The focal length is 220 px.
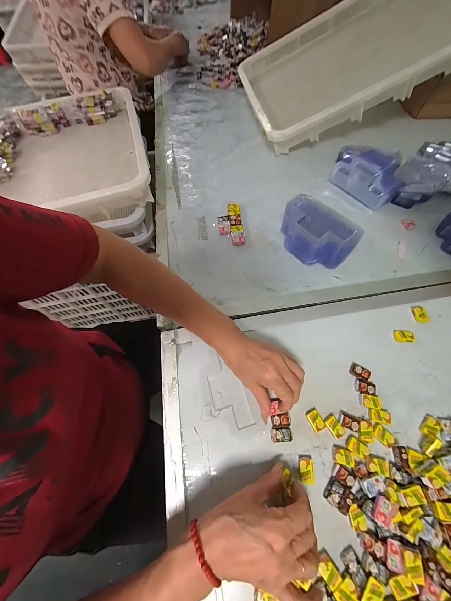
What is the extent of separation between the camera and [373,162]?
453 mm

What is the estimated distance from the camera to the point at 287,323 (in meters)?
0.377

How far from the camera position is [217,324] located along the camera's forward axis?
0.993 ft

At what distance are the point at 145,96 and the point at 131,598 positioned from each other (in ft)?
4.119

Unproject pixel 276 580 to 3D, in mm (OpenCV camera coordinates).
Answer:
(46, 257, 200)

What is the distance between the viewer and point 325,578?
24.0 centimetres

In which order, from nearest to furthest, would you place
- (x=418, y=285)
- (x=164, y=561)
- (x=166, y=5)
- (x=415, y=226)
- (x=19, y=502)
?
(x=19, y=502), (x=164, y=561), (x=418, y=285), (x=415, y=226), (x=166, y=5)

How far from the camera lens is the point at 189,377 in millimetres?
343

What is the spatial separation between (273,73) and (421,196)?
2.206 ft

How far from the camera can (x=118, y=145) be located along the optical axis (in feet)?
1.928

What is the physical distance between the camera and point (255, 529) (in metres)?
0.209

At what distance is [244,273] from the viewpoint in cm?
42.5

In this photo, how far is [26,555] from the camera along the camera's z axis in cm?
16.7

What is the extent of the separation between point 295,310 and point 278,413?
0.562ft

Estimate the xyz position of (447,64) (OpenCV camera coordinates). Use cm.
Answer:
(47.8, -50.8, 47.0)

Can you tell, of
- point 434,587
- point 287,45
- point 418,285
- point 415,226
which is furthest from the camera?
point 287,45

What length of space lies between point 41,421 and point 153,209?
45.4cm

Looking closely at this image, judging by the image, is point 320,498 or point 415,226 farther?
point 415,226

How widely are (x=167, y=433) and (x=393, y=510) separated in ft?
0.948

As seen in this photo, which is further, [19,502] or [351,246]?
[351,246]

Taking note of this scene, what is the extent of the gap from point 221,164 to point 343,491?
0.705m

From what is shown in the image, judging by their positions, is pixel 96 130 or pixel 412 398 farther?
pixel 96 130

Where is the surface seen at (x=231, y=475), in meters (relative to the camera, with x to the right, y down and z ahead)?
(0.008, 0.232, 0.289)
